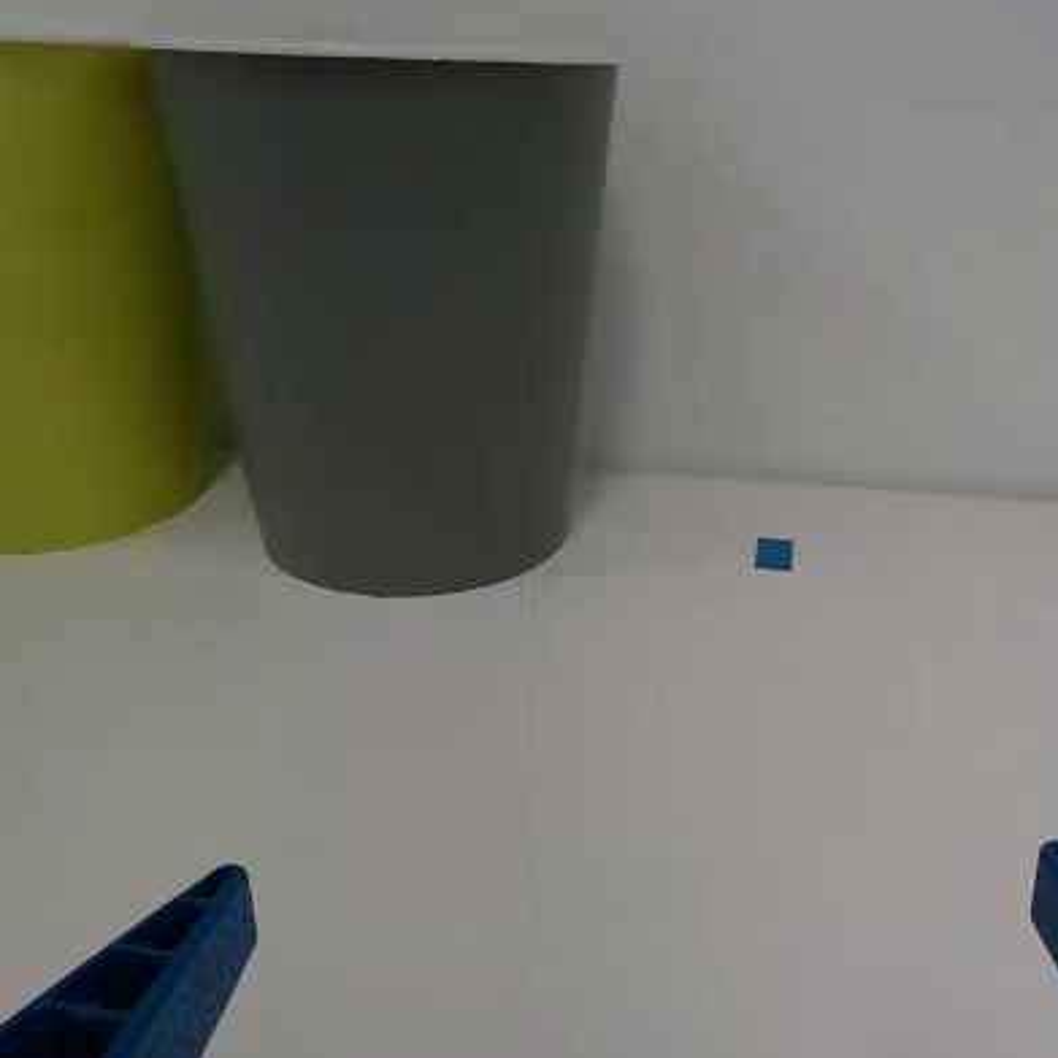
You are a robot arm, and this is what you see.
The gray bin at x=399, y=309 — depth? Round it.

Roughly 42 cm from the viewpoint.

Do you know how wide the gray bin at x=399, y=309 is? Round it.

The gray bin at x=399, y=309: about 16 cm.

